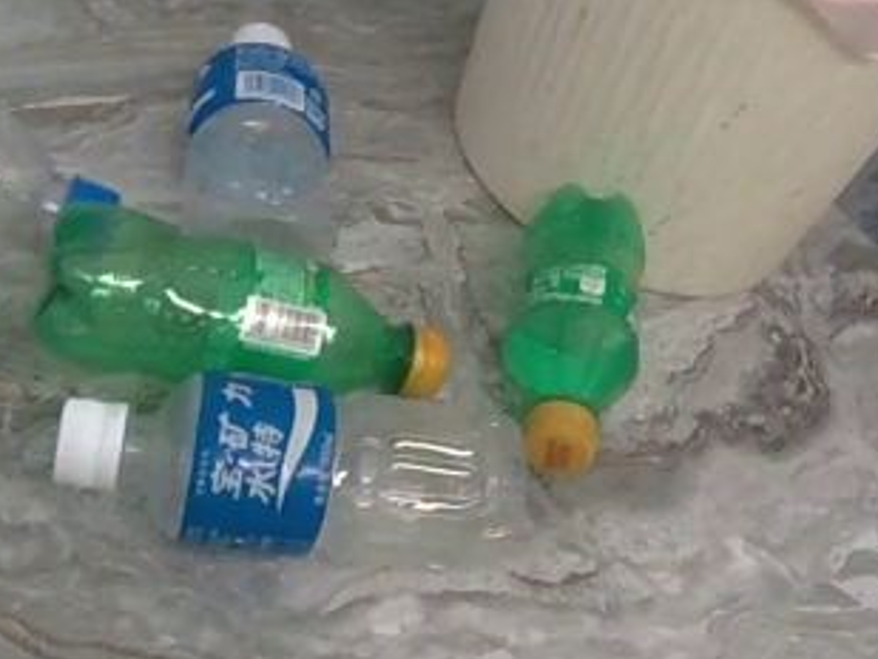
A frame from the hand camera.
Q: If you resized a life-size image of the white cap @ column 92, row 427 to match the actual dimensions of the green bottle @ column 572, row 342, would you be shrinking it?
A: No
Q: Which way, left or right in the camera view, would the green bottle @ column 572, row 342 need to slide to close the horizontal gap with the white cap @ column 92, row 427?
A: Left
Q: If a slot were cut just big enough for the white cap @ column 92, row 427 to pass through lying flat, could the green bottle @ column 572, row 342 also pass through it?
A: No
